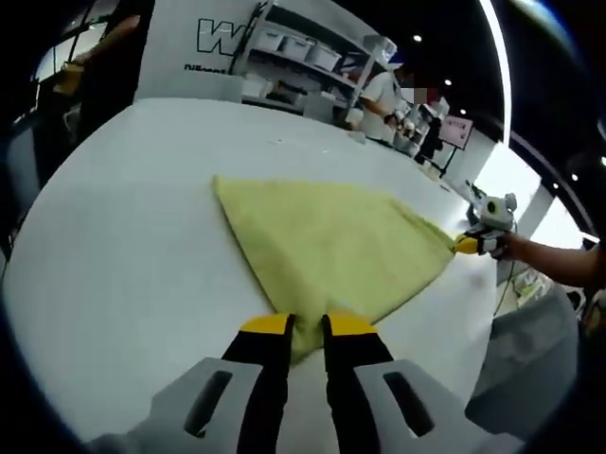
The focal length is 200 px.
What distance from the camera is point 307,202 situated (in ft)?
0.846

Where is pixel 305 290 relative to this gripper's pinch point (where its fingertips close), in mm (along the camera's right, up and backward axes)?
(1, 3, -19)

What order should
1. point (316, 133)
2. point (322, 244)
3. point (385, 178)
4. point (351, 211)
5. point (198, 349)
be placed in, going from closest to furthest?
point (198, 349) → point (322, 244) → point (351, 211) → point (385, 178) → point (316, 133)

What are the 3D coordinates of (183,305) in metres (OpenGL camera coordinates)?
(-0.083, -0.053, -0.108)

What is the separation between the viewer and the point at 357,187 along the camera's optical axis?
373 mm

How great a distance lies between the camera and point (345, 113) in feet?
7.782

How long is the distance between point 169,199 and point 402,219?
1.173 ft

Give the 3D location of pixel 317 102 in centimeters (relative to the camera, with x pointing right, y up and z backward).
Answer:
(11.8, 147.2, -205.0)

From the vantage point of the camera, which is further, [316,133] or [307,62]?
[307,62]

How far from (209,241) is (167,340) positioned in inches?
3.66

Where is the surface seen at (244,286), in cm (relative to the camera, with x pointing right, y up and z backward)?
(-4.7, -4.4, -14.1)

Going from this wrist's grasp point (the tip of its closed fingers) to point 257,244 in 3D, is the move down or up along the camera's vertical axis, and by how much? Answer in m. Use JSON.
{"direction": "up", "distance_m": 0.035}

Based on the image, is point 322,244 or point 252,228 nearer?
point 252,228

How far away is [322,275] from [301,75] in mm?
3024

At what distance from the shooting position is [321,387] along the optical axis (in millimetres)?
99

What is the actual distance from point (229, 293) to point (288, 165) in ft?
0.898

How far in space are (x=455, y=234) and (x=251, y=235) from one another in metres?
0.545

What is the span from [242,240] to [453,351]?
0.829ft

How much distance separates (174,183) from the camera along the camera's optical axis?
19.8 cm

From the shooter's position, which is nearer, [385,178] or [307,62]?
[385,178]

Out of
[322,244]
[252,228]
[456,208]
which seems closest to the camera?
[252,228]

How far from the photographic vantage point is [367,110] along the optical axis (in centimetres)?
134.5

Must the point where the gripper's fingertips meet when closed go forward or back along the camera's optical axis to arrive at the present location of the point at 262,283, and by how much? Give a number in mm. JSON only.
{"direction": "forward", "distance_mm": 22}

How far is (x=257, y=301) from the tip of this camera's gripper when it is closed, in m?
0.036

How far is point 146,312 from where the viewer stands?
0.297 feet

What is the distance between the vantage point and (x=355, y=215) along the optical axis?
0.281m

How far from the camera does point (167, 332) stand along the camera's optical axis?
0.089 meters
